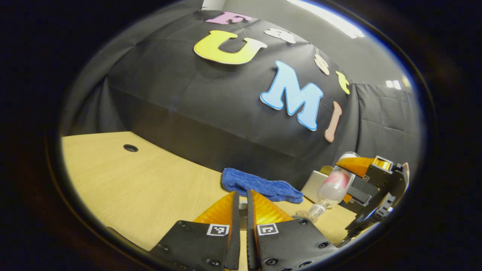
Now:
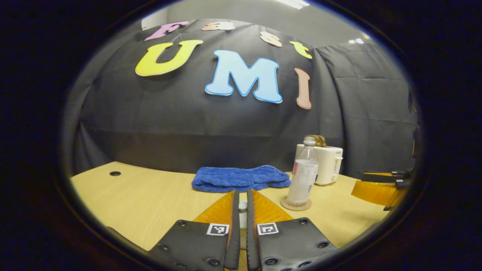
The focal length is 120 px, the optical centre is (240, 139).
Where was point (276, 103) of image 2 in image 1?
[310, 130]
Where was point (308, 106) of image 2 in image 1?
[331, 139]
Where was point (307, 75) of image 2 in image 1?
[340, 110]
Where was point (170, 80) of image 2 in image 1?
[226, 73]
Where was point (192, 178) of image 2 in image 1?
[219, 177]
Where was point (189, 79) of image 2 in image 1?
[246, 79]
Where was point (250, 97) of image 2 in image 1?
[294, 118]
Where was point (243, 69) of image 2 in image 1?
[295, 88]
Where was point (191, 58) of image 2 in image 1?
[253, 59]
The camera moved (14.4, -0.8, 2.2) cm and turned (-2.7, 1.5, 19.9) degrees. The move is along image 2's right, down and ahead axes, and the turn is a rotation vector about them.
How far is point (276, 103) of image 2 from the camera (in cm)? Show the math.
In image 1: (310, 130)
Lens distortion: too large to triangulate
Estimated depth ≈ 57.2 cm
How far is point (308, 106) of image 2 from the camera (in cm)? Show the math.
In image 1: (331, 139)
Lens distortion: too large to triangulate
Estimated depth ≈ 65.5 cm
